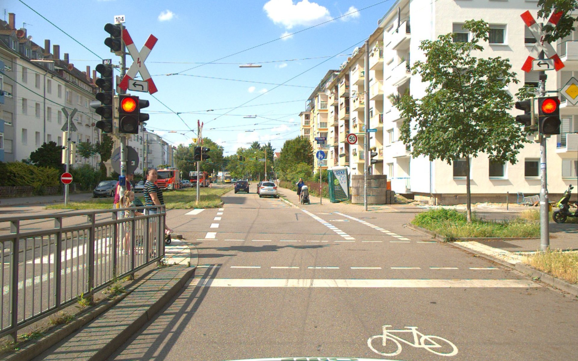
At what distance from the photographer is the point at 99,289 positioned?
5.37m

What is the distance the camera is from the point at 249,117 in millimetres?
53690

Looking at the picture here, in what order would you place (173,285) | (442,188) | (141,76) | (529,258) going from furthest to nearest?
(442,188) > (141,76) > (529,258) > (173,285)

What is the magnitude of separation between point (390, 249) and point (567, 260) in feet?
12.7

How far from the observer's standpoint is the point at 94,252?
532cm

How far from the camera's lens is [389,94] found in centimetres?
4165

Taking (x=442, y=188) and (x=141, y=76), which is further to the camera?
(x=442, y=188)

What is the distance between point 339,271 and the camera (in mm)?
8040

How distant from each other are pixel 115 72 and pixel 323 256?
18.1 feet

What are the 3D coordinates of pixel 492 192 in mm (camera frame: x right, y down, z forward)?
(12953, 939, 31752)

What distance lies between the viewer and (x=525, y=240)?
12033 mm

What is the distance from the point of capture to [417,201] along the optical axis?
32.6 m

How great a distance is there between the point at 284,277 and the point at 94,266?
314 cm

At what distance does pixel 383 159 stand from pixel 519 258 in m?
34.2

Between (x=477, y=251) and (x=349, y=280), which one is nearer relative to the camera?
(x=349, y=280)

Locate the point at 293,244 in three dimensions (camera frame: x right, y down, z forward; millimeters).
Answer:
(-19, 1500, 11370)

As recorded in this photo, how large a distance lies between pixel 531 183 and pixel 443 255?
996 inches

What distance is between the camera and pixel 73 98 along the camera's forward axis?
6833 cm

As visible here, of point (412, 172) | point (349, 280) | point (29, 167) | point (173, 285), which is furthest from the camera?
point (29, 167)

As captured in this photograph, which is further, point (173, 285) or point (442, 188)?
point (442, 188)

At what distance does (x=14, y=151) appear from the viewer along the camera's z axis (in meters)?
51.0

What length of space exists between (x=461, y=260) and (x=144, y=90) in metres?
7.16

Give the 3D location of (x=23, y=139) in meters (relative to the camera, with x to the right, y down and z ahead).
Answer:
(-29.47, -4.01, 52.92)
